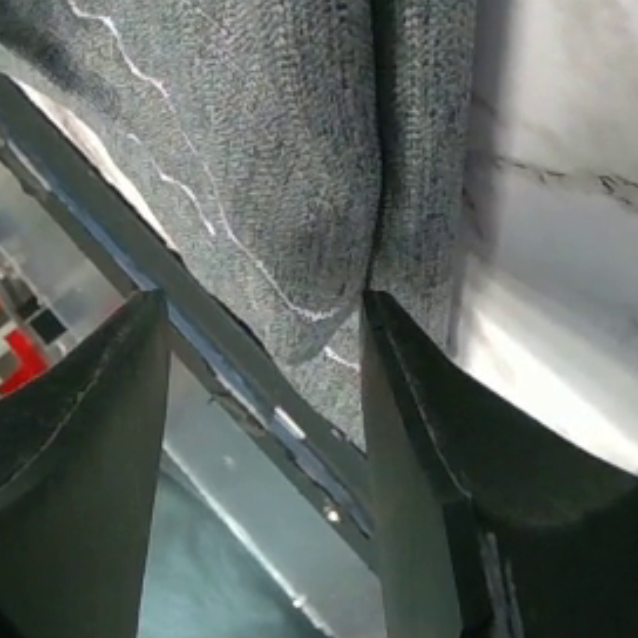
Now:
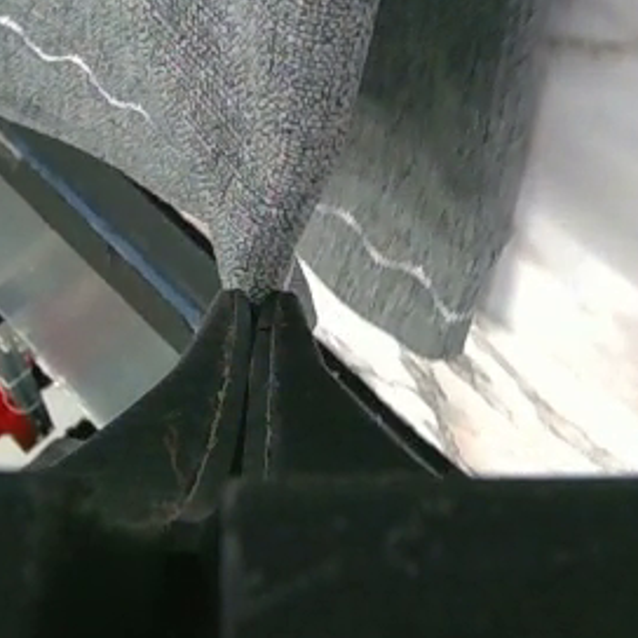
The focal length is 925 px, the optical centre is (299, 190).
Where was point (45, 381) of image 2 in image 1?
hidden
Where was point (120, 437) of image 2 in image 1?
on the gripper
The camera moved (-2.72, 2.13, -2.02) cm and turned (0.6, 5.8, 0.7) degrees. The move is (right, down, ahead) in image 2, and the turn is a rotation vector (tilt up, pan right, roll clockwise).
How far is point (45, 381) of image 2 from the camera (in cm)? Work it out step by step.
In image 1: hidden, so can't triangulate
Estimated depth ≈ 101.5 cm
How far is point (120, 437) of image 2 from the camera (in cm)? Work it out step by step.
In image 1: it moves with the camera, so can't triangulate
Estimated depth ≈ 8.8 cm
